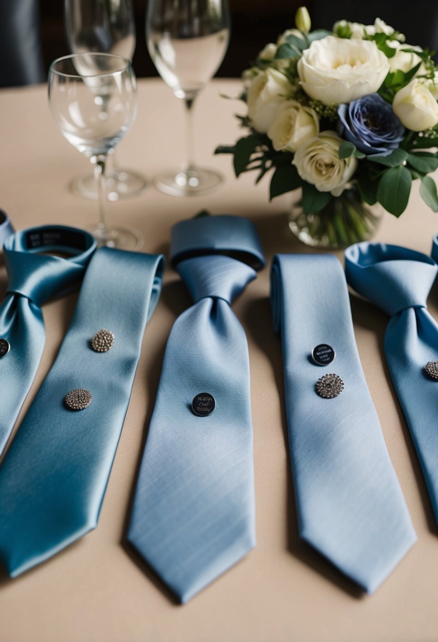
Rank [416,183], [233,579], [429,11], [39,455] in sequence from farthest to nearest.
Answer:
[429,11], [416,183], [39,455], [233,579]

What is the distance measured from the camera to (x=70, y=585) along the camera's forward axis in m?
0.49

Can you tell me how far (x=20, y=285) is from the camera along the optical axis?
767mm

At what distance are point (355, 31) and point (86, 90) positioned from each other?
38 centimetres

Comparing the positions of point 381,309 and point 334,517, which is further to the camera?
point 381,309

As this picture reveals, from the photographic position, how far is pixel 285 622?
1.54ft

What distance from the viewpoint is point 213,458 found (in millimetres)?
579

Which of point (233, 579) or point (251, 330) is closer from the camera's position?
point (233, 579)

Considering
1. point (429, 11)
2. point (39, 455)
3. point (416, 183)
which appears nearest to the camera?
point (39, 455)

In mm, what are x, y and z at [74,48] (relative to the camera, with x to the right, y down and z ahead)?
(-232, -439, 1024)

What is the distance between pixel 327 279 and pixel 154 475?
350mm

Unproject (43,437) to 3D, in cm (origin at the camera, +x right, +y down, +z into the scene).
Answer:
(-17, 11, 60)

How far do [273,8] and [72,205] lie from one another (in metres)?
2.05

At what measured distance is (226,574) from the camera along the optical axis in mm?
499

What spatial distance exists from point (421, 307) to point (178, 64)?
21.1 inches

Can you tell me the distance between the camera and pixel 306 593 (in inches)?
19.1

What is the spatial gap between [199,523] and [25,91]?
112 centimetres

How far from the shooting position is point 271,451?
1.99 ft

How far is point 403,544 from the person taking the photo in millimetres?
514

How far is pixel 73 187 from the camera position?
1.05 metres

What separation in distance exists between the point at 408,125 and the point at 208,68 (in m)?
0.36

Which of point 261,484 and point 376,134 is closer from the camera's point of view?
point 261,484

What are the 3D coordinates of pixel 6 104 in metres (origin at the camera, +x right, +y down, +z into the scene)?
(-0.43, -0.44, 1.29)
